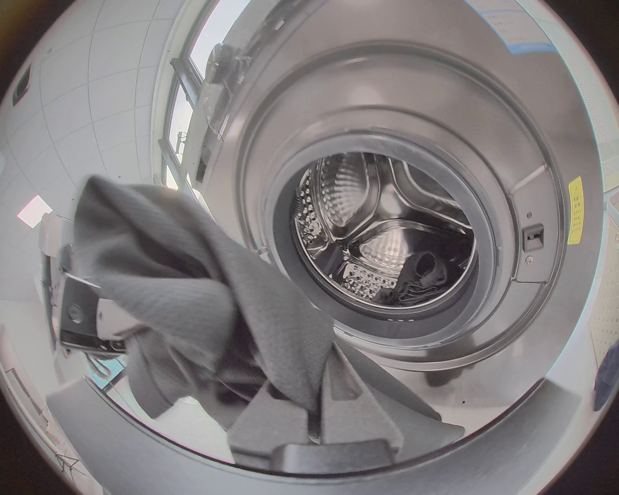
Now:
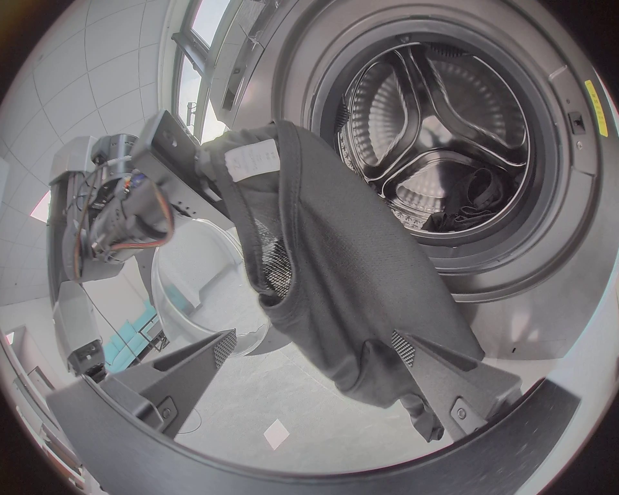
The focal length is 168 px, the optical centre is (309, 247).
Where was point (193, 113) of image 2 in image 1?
[183, 142]
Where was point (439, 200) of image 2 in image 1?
[401, 260]
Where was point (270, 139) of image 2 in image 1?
moved
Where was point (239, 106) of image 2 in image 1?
[207, 183]
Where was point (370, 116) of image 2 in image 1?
[338, 181]
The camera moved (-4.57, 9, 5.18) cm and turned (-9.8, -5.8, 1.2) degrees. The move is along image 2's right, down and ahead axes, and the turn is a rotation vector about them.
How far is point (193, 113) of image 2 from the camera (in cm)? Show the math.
Same point in image 1: (183, 142)
Lens distortion: too large to triangulate
Depth ~ 148.8 cm
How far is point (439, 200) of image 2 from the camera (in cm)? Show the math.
Same point in image 1: (401, 260)
Lens distortion: too large to triangulate
Depth ~ 40.4 cm
